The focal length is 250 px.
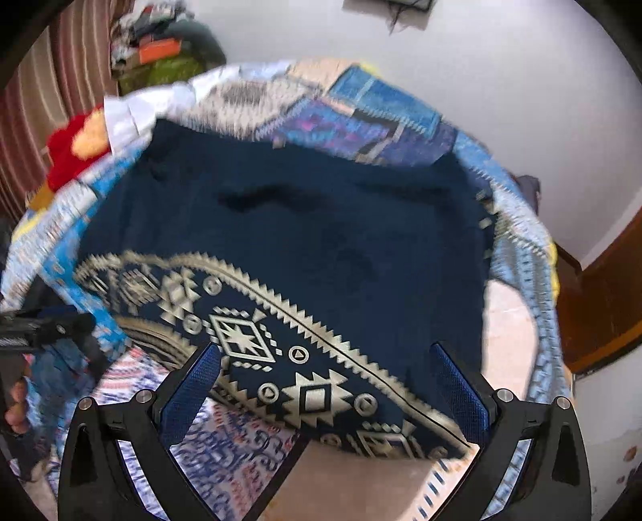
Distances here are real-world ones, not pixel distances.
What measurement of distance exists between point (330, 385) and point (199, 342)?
3.43 inches

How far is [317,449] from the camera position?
126 mm

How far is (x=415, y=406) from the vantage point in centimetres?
12.5

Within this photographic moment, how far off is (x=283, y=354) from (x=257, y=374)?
0.068ft

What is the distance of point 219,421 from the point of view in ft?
0.421

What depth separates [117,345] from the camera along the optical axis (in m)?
0.159

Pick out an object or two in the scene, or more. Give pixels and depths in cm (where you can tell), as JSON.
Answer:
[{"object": "patchwork bedspread", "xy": [361, 108], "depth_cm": 45.2}, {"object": "red plush toy", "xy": [76, 147]}, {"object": "navy garment", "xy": [305, 224]}]

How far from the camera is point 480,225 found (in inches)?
7.42

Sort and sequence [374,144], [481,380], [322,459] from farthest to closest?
[374,144]
[322,459]
[481,380]

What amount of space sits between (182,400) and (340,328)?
0.340 ft

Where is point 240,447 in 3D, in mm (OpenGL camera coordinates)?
(-52, -112, -119)

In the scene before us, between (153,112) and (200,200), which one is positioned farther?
(153,112)

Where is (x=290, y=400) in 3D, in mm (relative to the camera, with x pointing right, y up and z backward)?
(-19, -77, -130)

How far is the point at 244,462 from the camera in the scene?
11.3cm

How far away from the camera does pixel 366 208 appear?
0.198 m

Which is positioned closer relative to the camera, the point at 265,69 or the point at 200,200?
the point at 200,200

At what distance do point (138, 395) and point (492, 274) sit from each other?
0.286m

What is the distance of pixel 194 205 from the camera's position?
21.2 cm
